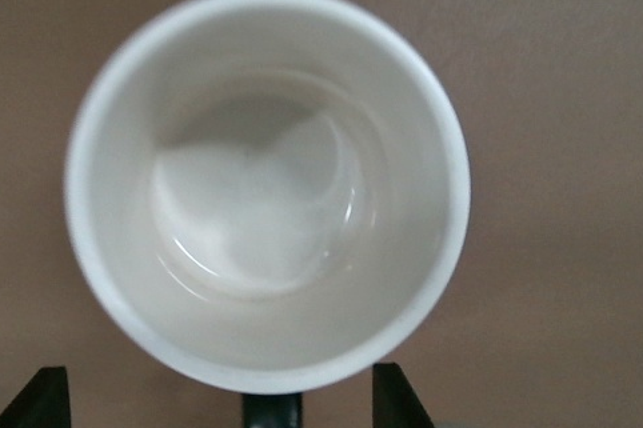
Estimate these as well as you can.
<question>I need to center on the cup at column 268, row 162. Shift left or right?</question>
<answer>Confirmed: right.</answer>
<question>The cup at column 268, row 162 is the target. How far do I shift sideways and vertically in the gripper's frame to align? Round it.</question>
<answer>Shift 2 centimeters to the right and 6 centimeters up.</answer>
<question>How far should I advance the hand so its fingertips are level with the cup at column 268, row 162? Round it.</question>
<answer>That'd be 5 centimeters.</answer>
